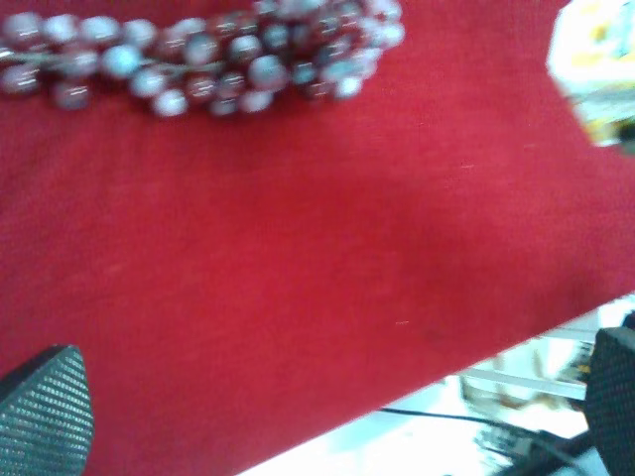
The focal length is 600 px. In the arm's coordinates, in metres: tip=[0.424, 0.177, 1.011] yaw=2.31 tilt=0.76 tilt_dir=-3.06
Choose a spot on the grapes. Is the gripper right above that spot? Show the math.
Grapes: pixel (197, 60)
Spot straight below the gripper: (91, 359)
Error right in the image ≈ 0.048 m
Error up in the image ≈ 0.176 m
Image right, in the arm's axes = (cos(yaw), sin(yaw)) = (cos(2.31), sin(2.31)) = (-0.674, 0.739)
Image up, in the arm's axes = (-sin(yaw), cos(yaw)) = (-0.739, -0.674)
Move = error right · image right + error up · image up = 0.048 · (-0.674, 0.739) + 0.176 · (-0.739, -0.674) = (-0.162, -0.083) m
New position = tip + move = (0.424, 0.177) + (-0.162, -0.083) = (0.262, 0.094) m
Length of the move = √((-0.162)² + (-0.083)²) = 0.182 m
Lined up (within 0.02 m)? 0.182 ≥ 0.02, so no
